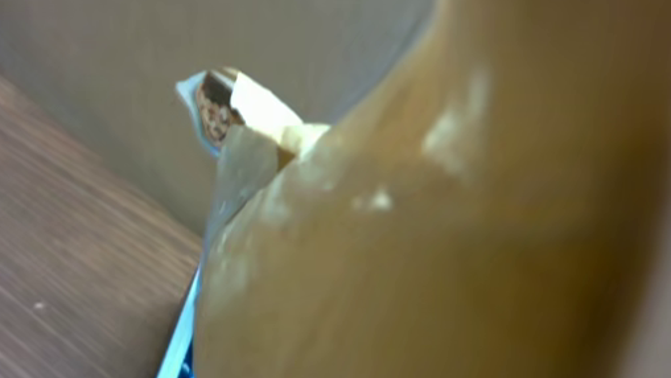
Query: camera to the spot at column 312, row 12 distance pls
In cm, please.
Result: 24.7
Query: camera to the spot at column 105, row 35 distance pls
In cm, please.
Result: 31.1
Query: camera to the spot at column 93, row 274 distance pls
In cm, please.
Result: 27.1
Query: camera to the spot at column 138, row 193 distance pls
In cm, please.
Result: 33.5
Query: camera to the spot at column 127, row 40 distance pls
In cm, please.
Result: 30.5
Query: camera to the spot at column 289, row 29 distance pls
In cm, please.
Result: 25.7
